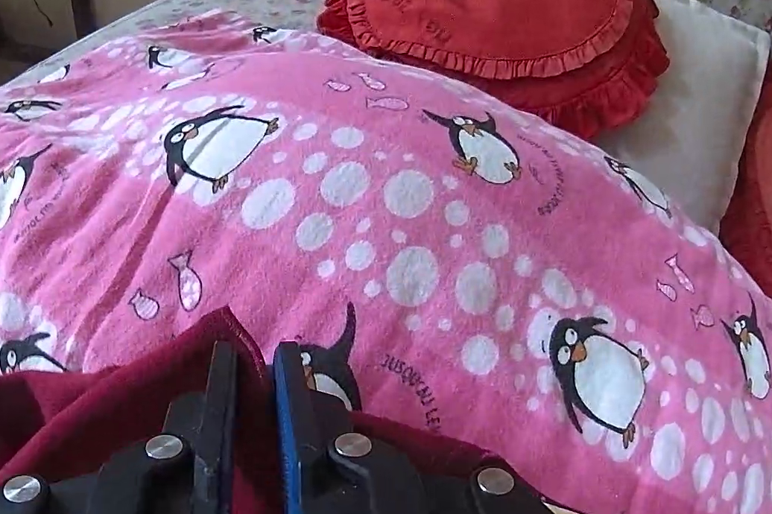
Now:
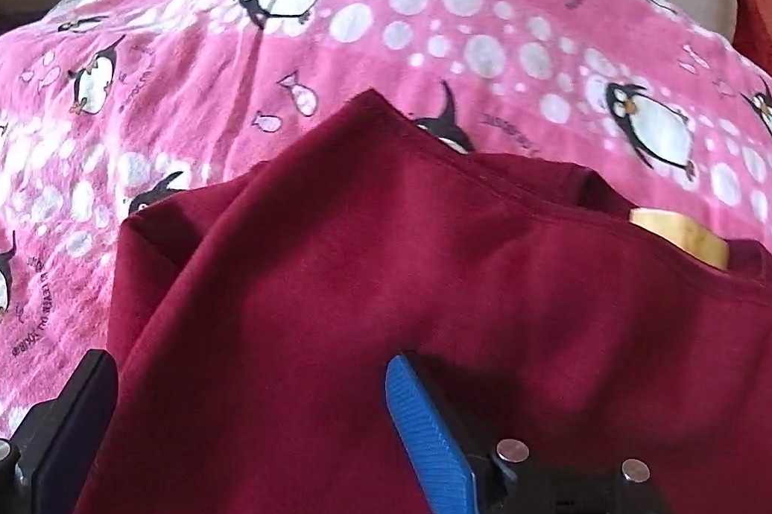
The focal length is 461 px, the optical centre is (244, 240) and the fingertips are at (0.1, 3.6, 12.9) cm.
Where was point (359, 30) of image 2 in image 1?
[273, 216]
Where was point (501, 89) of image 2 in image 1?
[419, 324]
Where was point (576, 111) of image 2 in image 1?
[506, 358]
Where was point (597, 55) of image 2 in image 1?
[558, 278]
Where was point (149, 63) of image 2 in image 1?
[56, 192]
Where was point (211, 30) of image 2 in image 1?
[126, 170]
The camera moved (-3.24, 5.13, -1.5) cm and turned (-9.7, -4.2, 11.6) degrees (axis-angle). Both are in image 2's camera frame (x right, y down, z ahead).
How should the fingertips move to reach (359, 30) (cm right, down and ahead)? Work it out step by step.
Match in image 1: (273, 216)
Lens distortion: too large to triangulate
Depth by eye ~ 18.5 cm
Right of the camera ~ 5.1 cm
Down from the camera ~ -9.3 cm
Offset = (right, down, depth) - fingertips = (5.1, -9.3, 18.5) - (0.1, 3.6, 12.9) = (5.0, -12.9, 5.6) cm
Between the fingers? no
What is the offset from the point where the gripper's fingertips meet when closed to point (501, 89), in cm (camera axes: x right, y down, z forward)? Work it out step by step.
Match in image 1: (419, 324)
Lens distortion: too large to triangulate
Depth by eye ~ 15.8 cm
Right of the camera ~ 10.4 cm
Down from the camera ~ -6.1 cm
Offset = (right, down, depth) - fingertips = (10.4, -6.1, 15.8) - (0.1, 3.6, 12.9) = (10.3, -9.7, 2.9) cm
Between the fingers? no
